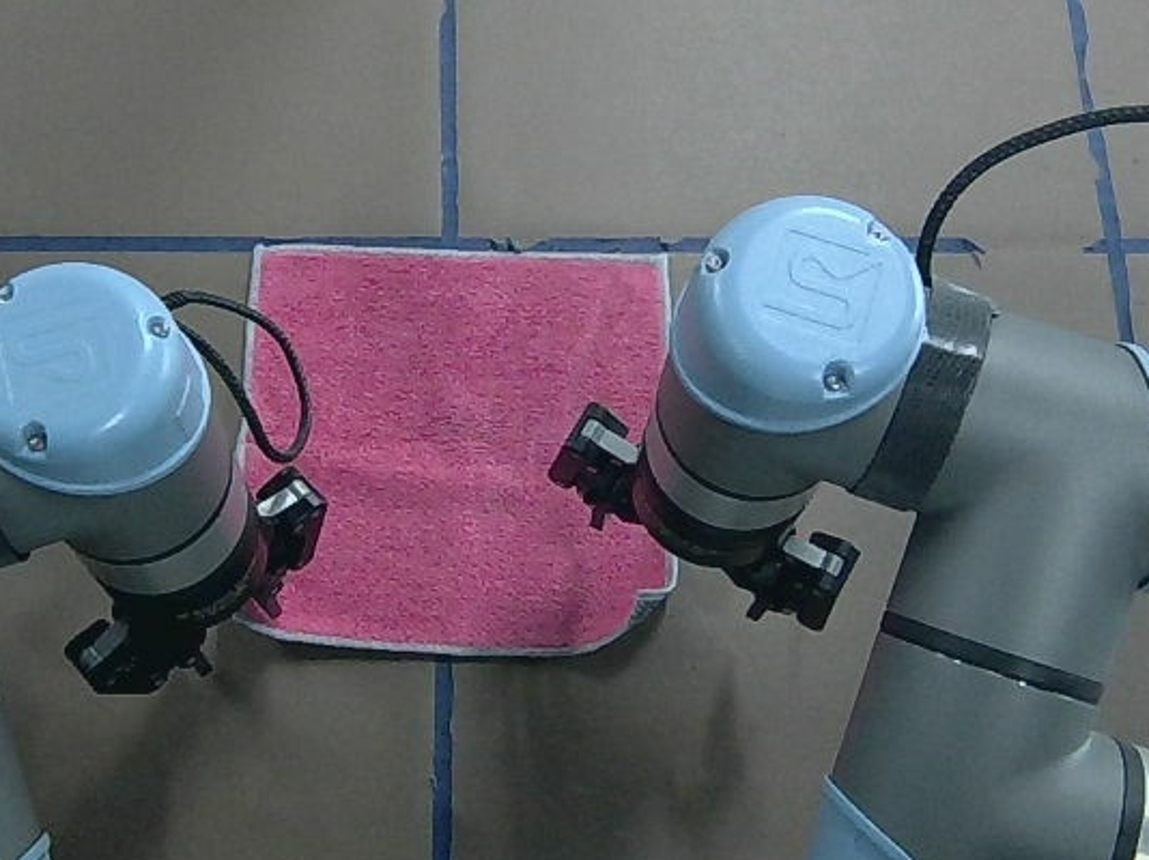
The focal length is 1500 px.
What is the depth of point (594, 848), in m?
0.773
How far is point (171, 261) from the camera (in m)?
0.893
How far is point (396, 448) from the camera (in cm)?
84.8
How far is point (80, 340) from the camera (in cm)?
48.9
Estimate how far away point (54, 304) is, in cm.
49.5
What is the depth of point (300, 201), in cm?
90.4
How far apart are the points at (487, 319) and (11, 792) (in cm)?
44.3
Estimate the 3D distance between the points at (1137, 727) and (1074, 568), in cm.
37.6
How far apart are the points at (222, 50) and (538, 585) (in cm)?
39.4
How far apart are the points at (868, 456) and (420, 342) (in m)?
0.407
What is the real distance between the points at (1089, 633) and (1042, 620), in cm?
1.7
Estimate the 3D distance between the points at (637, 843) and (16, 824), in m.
0.363
